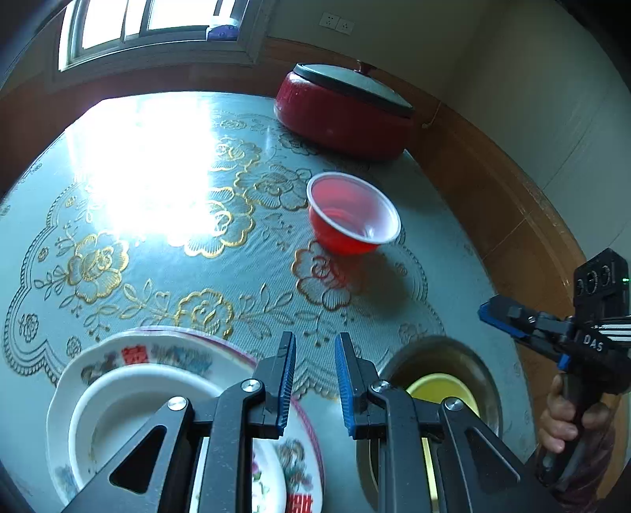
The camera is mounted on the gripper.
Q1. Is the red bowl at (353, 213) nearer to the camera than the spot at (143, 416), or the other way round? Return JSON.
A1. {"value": "spot at (143, 416)"}

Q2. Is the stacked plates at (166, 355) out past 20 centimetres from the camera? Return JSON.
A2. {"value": false}

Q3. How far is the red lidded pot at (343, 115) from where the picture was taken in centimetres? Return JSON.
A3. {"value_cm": 37.8}

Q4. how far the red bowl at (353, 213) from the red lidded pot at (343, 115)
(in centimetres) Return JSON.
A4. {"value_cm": 22.5}

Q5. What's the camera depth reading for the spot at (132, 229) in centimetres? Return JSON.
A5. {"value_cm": 21.6}

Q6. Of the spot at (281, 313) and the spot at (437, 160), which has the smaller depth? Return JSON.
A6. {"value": "spot at (281, 313)"}

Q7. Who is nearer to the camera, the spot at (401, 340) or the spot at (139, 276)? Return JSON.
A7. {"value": "spot at (139, 276)"}

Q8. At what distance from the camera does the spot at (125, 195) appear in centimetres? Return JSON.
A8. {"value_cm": 23.5}

